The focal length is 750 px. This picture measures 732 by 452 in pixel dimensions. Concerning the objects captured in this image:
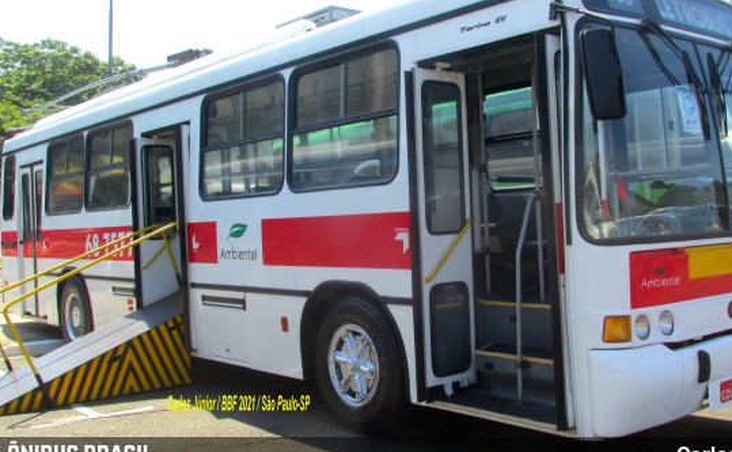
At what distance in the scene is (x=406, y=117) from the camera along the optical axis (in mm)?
4964

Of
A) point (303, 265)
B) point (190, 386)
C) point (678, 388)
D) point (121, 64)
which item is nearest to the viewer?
point (678, 388)

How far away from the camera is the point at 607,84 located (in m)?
3.92

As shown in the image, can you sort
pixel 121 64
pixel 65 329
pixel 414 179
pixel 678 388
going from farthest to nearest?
pixel 121 64 → pixel 65 329 → pixel 414 179 → pixel 678 388

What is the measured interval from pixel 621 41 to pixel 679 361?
1.83 metres

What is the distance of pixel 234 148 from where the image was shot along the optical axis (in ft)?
22.2

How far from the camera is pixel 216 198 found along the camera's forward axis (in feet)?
23.0

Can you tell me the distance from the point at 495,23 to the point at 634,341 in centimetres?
203

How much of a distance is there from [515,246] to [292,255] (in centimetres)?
178

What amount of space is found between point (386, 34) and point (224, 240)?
2626 mm

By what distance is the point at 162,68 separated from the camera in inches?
372

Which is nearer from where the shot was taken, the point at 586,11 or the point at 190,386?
the point at 586,11

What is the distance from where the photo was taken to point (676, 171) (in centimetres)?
441

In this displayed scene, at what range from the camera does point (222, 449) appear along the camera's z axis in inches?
215

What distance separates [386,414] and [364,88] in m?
2.34

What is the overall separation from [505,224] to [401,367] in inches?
50.7

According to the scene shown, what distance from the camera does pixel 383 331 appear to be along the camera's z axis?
17.1ft

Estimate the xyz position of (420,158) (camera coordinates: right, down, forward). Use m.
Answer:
(0.36, -0.45, 4.95)

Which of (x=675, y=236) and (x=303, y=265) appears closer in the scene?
(x=675, y=236)

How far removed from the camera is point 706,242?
4.42m

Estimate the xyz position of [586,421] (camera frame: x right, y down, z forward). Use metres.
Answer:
(1.18, 1.05, 4.02)

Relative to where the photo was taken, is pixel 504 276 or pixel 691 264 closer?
pixel 691 264

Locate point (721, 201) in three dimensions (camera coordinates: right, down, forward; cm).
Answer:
(220, -15, 459)
